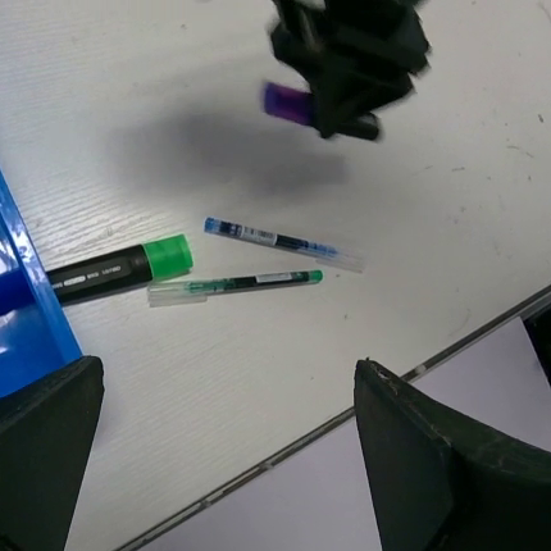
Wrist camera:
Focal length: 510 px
Is the green-ended marker at column 169, row 294 beyond where the jaws end up after a 0.3 meters advance along their pointing direction? True or false?
Answer: False.
How far to the side of the end effector does the green cap at column 169, row 255 lie? Answer in a sentence.
Answer: The lateral shift required before the jaws line up with the green cap at column 169, row 255 is 0.050 meters to the left.
Going 0.39 meters along the direction the fingers point: short of the green cap at column 169, row 255 still? True or false?
Answer: False.
Does the green-ended marker at column 169, row 294 appear on the left or right relative to the tool tip? Answer in a sentence.
Answer: Compared with the jaws, the green-ended marker at column 169, row 294 is off to the left.
